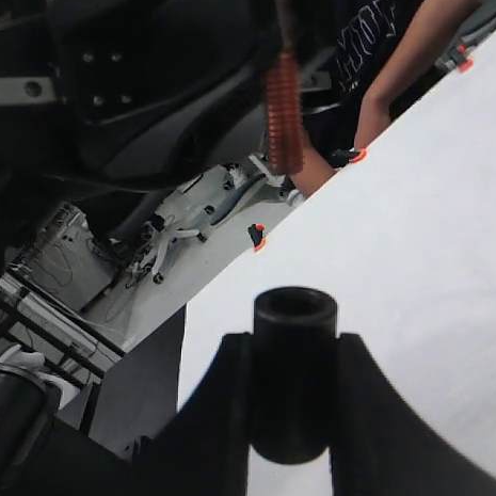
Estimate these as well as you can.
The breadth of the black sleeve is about 0.7 in.
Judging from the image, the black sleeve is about 1.4 in long.
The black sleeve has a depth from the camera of 4.1 in.
